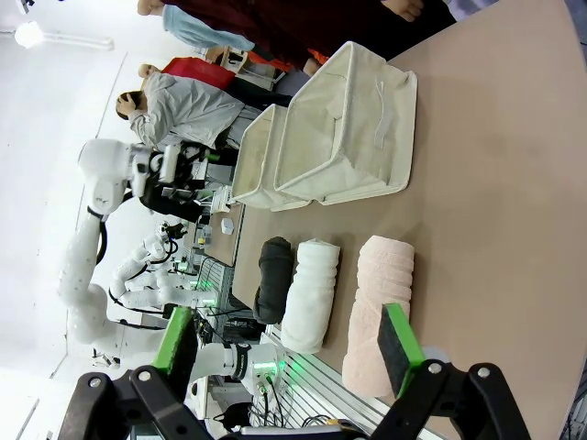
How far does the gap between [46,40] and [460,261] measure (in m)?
6.405

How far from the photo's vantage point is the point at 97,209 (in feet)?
2.274

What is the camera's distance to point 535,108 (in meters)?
0.302

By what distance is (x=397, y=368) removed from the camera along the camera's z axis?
105 mm

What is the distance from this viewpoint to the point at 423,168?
18.56 inches

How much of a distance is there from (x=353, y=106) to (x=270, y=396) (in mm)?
992

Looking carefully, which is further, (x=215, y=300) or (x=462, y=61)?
(x=215, y=300)

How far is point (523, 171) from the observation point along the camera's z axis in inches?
12.40

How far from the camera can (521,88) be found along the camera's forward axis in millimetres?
320

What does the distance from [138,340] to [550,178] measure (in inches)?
42.60

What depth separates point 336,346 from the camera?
585 mm

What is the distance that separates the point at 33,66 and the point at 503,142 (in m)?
6.214

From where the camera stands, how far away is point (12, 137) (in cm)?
370.8

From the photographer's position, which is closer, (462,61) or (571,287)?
(571,287)

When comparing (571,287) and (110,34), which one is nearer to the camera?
(571,287)

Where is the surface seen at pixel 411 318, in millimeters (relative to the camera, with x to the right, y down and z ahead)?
(163, 130, 436)

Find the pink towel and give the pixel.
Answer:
[381,303]

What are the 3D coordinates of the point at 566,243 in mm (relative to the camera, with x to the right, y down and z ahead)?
(273, 18, 255)
